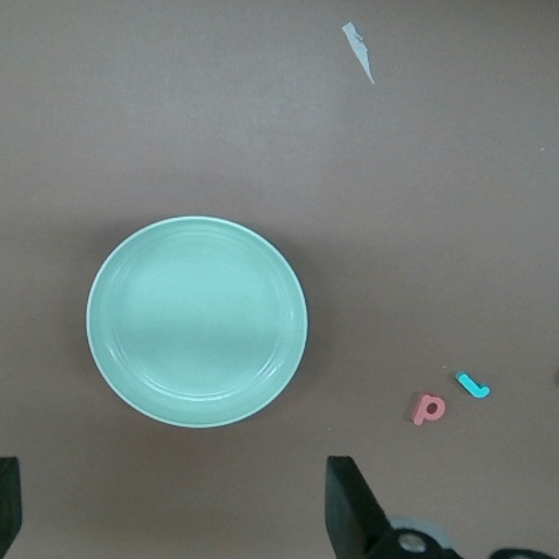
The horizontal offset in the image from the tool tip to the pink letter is 22.6 cm to the right.
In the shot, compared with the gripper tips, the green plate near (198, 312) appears higher.
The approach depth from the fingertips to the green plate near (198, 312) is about 32.0 cm.
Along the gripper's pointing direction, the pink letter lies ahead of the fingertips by 32.7 cm.
